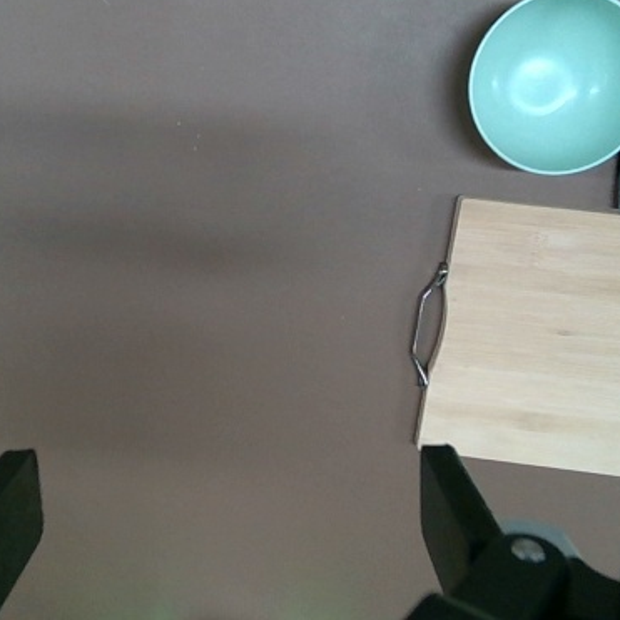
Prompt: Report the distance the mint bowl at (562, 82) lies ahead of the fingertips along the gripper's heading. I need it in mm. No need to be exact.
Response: about 357 mm

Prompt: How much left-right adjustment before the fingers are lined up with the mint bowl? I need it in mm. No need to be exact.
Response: 240 mm to the right

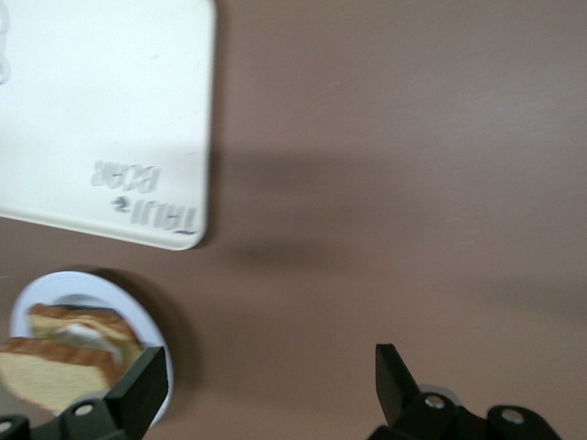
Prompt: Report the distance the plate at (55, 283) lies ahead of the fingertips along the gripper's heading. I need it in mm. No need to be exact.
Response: about 245 mm

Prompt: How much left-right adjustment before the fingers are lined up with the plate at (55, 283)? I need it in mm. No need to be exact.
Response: 267 mm to the left

